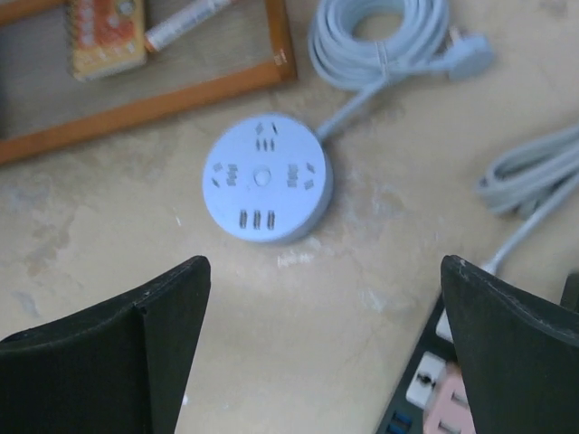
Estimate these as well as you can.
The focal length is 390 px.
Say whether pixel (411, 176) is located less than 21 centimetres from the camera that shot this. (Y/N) N.
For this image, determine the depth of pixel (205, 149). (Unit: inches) The depth is 15 inches.
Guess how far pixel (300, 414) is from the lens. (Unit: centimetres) Around 31 centimetres.
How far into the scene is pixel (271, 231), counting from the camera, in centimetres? Maybe 32 centimetres.
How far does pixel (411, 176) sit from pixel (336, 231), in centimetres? It's about 8 centimetres.
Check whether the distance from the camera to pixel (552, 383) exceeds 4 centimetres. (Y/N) Y.
